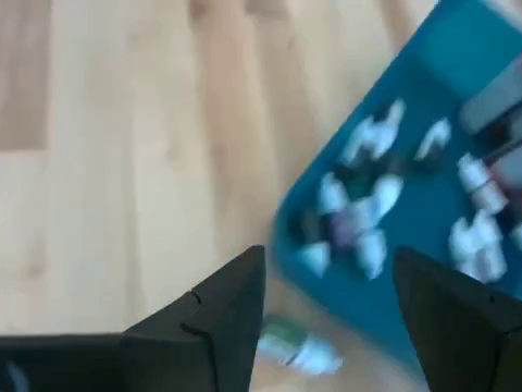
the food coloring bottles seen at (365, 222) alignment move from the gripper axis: 3.2 centimetres to the right, 3.4 centimetres down
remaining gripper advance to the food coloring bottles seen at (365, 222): 10.1 centimetres
